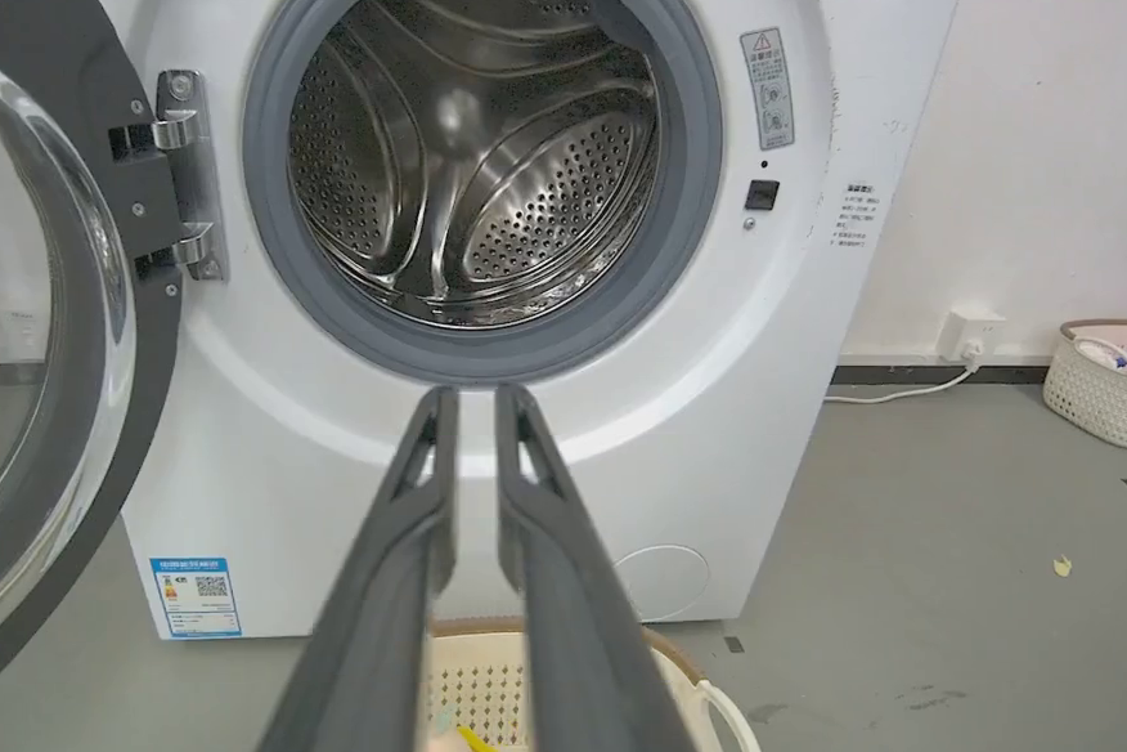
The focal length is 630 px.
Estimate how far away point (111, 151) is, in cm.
35.2
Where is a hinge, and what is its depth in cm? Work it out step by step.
Pixel: (180, 89)
Edges: (172, 69), (201, 278)
Span in the image = √((201 - 172)² + (278 - 69)²) = 211 px
Physical span ≈ 13.8 cm
Distance from the camera = focal length × physical span / span in the image = 630 × 13.8 / 211 = 41.2 cm
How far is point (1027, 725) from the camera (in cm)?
60.8
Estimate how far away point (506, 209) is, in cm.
81.9
